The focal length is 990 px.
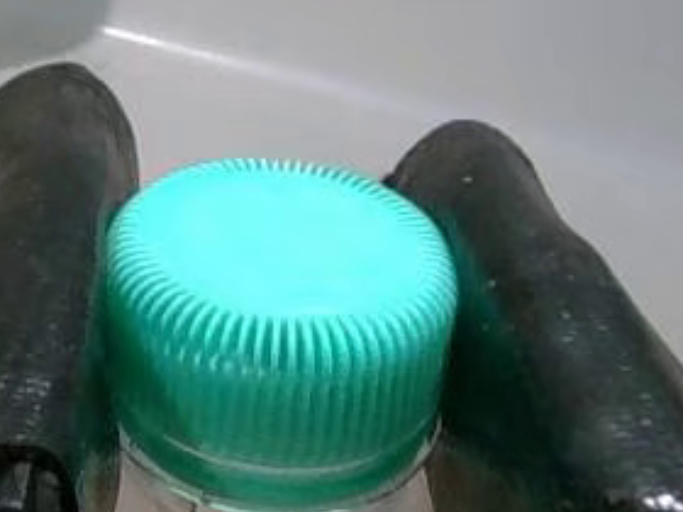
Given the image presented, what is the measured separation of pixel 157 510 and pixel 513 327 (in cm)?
3.1

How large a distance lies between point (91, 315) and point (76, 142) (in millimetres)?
22

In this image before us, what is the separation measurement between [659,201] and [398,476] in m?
0.132

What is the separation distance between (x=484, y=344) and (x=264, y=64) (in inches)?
6.04

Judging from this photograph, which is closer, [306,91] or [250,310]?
[250,310]

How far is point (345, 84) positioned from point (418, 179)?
12.5cm

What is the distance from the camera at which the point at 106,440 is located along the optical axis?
0.226 feet

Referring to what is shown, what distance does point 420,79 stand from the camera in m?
0.208

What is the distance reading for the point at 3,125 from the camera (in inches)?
3.36

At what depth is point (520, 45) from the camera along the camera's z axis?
0.199m

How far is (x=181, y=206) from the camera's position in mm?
79

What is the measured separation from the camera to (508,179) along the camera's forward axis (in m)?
0.086

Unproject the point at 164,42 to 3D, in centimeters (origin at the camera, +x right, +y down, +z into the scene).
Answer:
(-4.1, -4.9, 22.1)

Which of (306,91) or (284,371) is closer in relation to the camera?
(284,371)

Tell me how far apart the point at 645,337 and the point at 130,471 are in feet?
0.125

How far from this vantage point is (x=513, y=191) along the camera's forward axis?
0.085m

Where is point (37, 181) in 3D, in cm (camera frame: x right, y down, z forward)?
(-2.4, -0.6, 7.6)

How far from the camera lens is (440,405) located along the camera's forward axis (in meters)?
0.082

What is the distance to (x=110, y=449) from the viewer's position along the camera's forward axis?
0.234ft

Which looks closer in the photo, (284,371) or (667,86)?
(284,371)

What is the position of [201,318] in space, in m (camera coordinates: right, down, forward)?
(-0.010, 0.004, 0.069)
